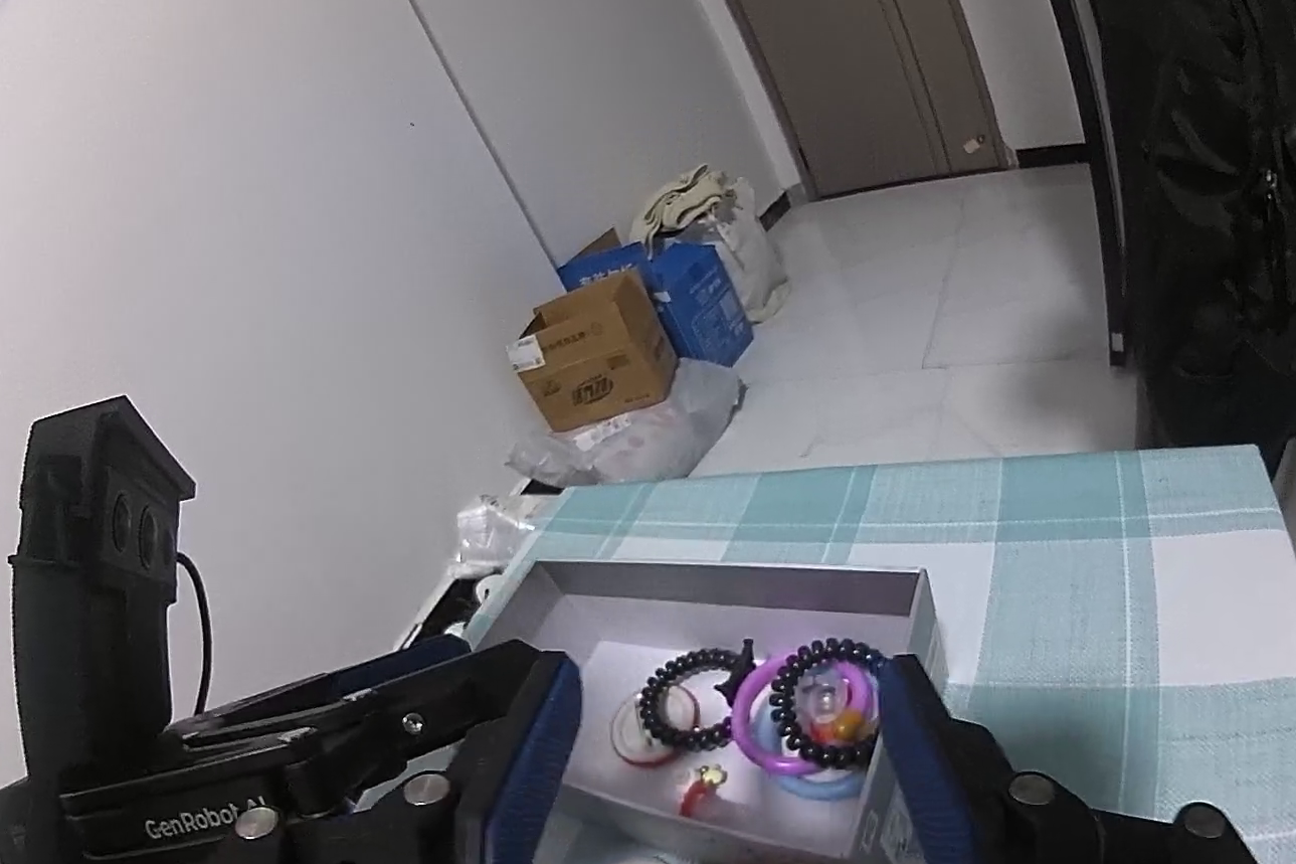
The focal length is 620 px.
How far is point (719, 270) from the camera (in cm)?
138.6
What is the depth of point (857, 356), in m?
1.29
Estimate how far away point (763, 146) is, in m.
2.23
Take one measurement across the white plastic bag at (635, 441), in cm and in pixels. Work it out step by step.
Physical size ~ 43.5 cm
Edges: (549, 484), (741, 390)
Size in the image = sqrt((741 - 549)**2 + (484 - 390)**2) = 214 px
